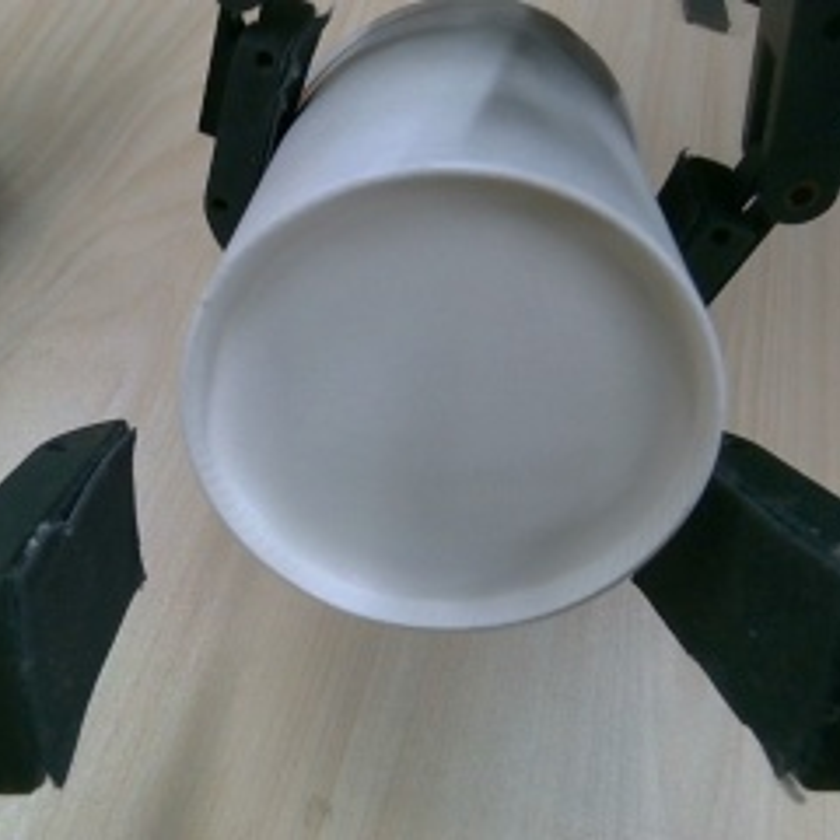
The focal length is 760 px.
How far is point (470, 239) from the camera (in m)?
0.06
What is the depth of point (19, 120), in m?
0.23
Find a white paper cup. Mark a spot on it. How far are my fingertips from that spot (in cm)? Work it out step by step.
Where the fingertips would meet: at (380, 470), depth ~ 11.4 cm
White paper cup: at (453, 376), depth ~ 7.0 cm
Forward = object depth - fingertip depth = 7.0 - 11.4 = -4.4 cm
Right of the fingertips ~ 0.3 cm
Down from the fingertips ~ -1.2 cm
Straight-line distance = sqrt(forward**2 + right**2 + down**2) = sqrt((-4.4)**2 + 0.3**2 + (-1.2)**2) = 4.6 cm
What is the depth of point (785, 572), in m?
0.07
